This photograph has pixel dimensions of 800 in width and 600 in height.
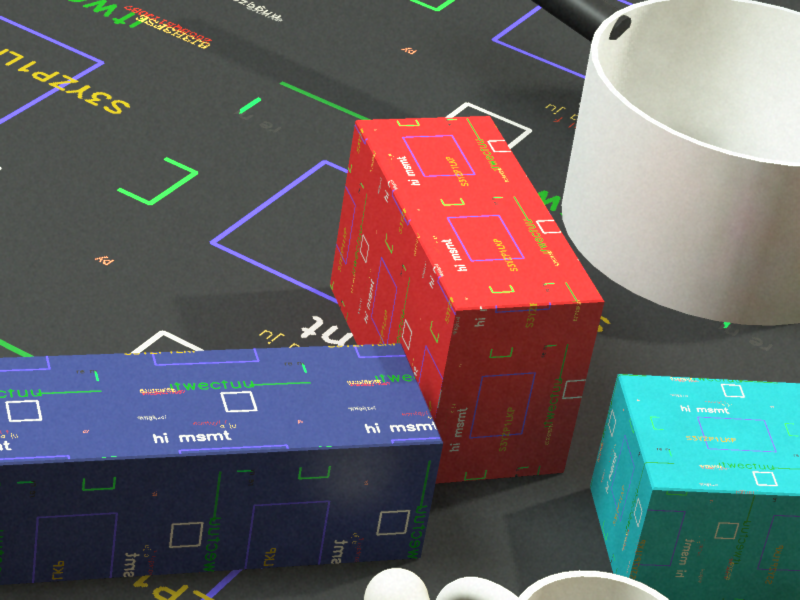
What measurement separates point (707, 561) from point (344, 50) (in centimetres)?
47.3

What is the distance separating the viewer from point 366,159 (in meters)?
1.056

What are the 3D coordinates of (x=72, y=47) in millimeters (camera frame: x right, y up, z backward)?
(-181, 140, -1278)

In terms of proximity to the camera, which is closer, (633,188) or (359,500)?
(359,500)

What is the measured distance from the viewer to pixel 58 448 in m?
0.893

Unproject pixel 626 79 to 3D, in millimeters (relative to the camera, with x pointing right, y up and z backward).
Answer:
(121, 118, -1231)

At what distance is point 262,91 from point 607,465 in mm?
369

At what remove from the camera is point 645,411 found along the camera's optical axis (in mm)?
967

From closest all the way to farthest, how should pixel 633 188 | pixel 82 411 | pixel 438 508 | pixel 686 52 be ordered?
1. pixel 82 411
2. pixel 438 508
3. pixel 633 188
4. pixel 686 52

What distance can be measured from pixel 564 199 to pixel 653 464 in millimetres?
293

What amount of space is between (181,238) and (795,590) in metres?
0.357

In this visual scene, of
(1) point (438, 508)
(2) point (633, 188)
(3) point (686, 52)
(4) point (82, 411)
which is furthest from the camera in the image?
(3) point (686, 52)

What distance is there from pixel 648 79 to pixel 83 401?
444 mm

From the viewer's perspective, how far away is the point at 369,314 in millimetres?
1065

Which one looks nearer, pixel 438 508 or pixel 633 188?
pixel 438 508

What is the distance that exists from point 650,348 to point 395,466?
0.228 meters

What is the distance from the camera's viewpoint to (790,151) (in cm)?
126.3

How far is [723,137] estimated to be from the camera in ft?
4.178

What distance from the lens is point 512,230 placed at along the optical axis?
1.009m

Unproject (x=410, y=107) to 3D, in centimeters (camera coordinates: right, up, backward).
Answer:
(0.6, 10.6, -127.7)

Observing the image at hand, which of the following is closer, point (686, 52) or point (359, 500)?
point (359, 500)

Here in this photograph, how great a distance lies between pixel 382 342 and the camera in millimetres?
1049

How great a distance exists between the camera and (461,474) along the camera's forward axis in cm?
101.0
